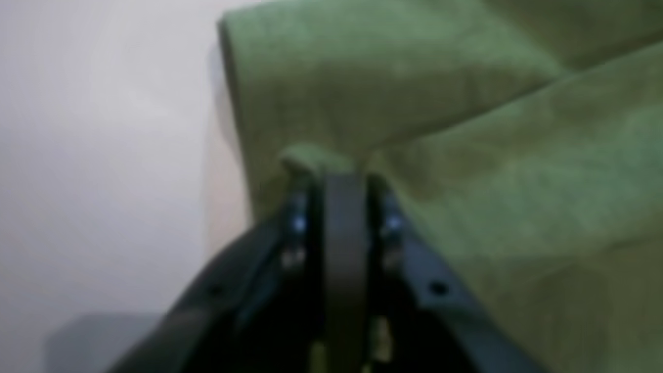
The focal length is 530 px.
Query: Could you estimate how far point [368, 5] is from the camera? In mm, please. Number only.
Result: 140
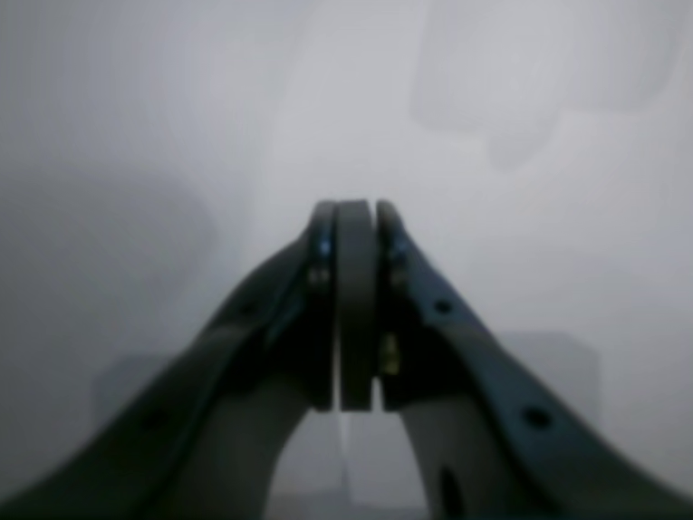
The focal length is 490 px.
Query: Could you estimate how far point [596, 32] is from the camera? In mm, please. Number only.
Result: 155
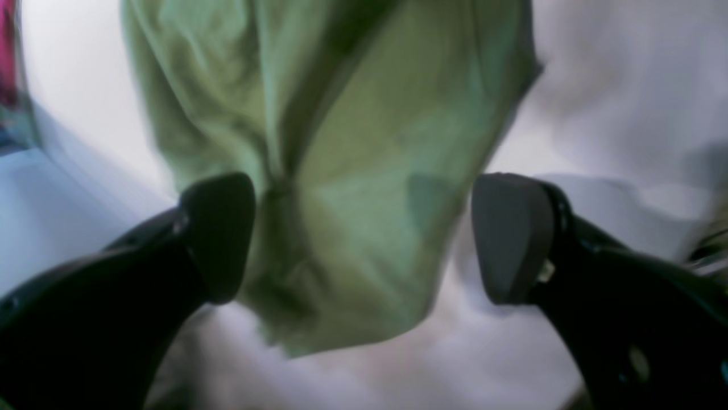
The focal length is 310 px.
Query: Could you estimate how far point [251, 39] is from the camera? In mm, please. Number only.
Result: 201
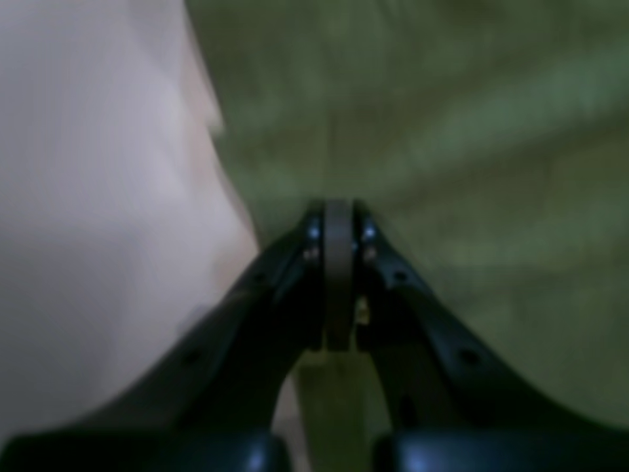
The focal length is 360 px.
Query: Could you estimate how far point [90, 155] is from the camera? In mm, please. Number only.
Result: 126
